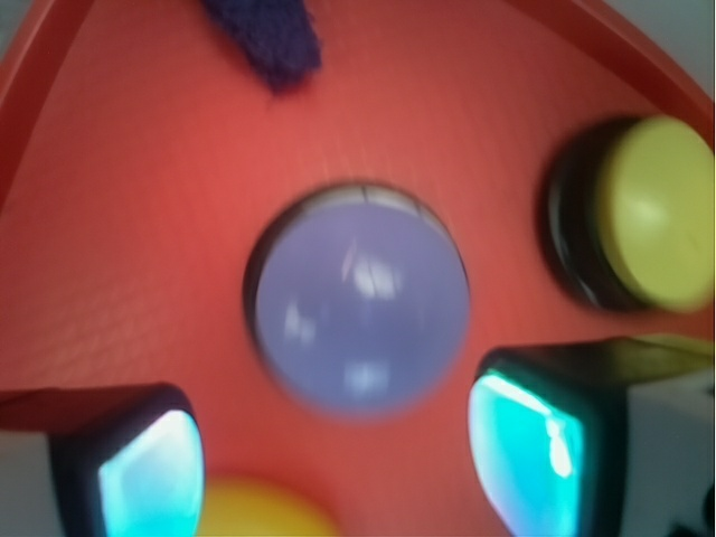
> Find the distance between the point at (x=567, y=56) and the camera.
15.2 cm
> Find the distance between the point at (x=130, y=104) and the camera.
13.9 cm
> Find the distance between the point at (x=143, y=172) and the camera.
14.1 cm
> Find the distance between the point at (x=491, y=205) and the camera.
15.3 cm
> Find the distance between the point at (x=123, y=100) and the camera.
13.9 cm
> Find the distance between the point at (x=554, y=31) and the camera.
15.0 cm
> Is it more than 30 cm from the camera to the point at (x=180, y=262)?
no
